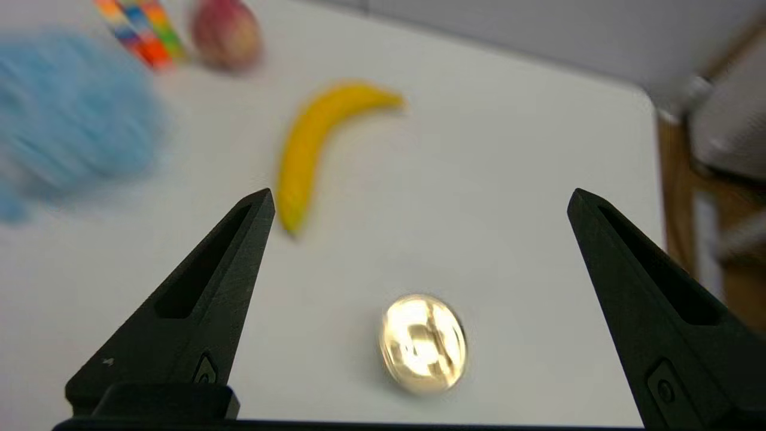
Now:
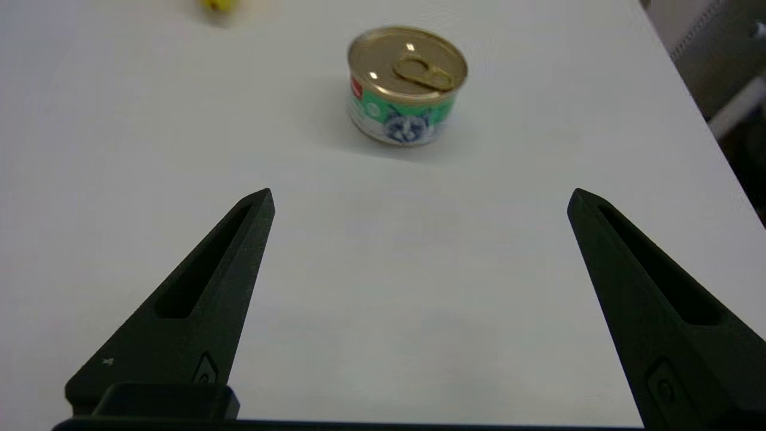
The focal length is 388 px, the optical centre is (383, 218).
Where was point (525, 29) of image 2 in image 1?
[540, 240]
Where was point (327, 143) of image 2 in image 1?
[348, 384]
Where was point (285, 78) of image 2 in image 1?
[326, 305]
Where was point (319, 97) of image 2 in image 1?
[350, 330]
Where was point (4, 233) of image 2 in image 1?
out of view
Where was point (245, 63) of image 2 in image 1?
[297, 286]
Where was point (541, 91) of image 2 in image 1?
[534, 328]
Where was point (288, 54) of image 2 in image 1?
[332, 275]
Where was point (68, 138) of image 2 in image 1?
hidden
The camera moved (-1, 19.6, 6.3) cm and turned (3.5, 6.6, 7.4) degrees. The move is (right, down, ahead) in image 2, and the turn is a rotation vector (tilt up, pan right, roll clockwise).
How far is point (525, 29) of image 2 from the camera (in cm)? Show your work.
Same point in image 1: (540, 240)
Lens distortion: small
Without the rotation = (540, 240) rotated by (-3.5, -6.6, -7.4) degrees = (494, 246)
Parallax in y = 246 - 29 = 217 px
Pixels from centre = 246 - 218 = 28 px
Depth = (focal length × move down - pixels from centre × move ahead) / parallax = (388 × 19.6 - 28 × 6.3) / 217 = (7604.8 - 176.4) / 217 = 7428.4 / 217 = 34.2 cm
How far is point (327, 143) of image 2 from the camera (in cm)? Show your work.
Same point in image 1: (348, 384)
Lens distortion: small
Without the rotation = (348, 384) rotated by (-3.5, -6.6, -7.4) degrees = (325, 422)
Parallax in y = 422 - 143 = 279 px
Pixels from centre = 422 - 218 = 204 px
Depth = (focal length × move down - pixels from centre × move ahead) / parallax = (388 × 19.6 - 204 × 6.3) / 279 = (7604.8 - 1285.2) / 279 = 6319.6 / 279 = 22.7 cm
